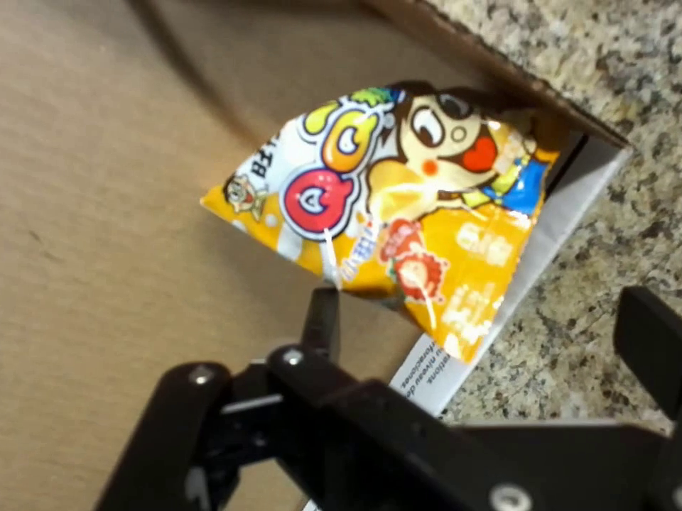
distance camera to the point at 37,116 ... 169 millimetres
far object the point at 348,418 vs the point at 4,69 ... the point at 4,69
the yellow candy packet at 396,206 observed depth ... 147 millimetres
